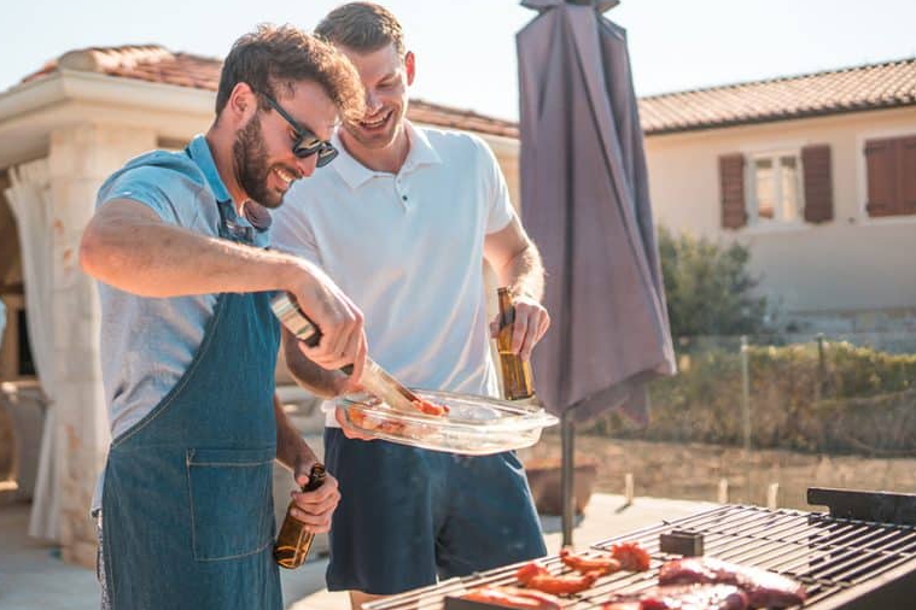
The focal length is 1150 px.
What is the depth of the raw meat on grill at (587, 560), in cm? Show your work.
Endpoints: (560, 559), (621, 565)
Real span ≈ 11.5 cm
Span in the image = √((621 - 560)² + (565 - 559)²) = 61 px
Distance from the camera = focal length × real span / span in the image = 1150 × 11.5 / 61 = 216.8 cm
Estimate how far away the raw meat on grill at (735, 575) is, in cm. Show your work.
Endpoints: (661, 565), (805, 599)
Real span ≈ 24.5 cm
Span in the image = √((805 - 661)² + (599 - 565)²) = 148 px
Distance from the camera = focal length × real span / span in the image = 1150 × 24.5 / 148 = 190.4 cm
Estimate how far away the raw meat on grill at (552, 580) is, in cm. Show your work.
Endpoints: (517, 573), (591, 586)
Real span ≈ 13.3 cm
Span in the image = √((591 - 517)² + (586 - 573)²) = 75 px
Distance from the camera = focal length × real span / span in the image = 1150 × 13.3 / 75 = 203.9 cm
